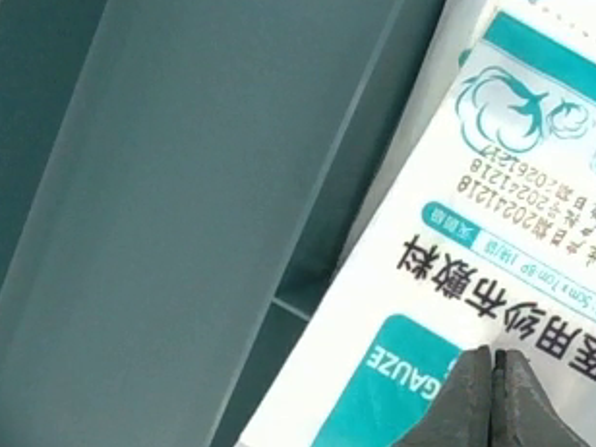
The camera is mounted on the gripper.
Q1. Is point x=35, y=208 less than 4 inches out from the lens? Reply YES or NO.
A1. NO

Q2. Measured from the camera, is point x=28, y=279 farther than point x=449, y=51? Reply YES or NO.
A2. YES

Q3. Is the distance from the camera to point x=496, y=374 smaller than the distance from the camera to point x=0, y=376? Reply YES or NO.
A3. YES

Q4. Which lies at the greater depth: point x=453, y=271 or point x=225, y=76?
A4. Point x=225, y=76

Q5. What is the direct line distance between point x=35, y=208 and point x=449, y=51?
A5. 4.3 inches

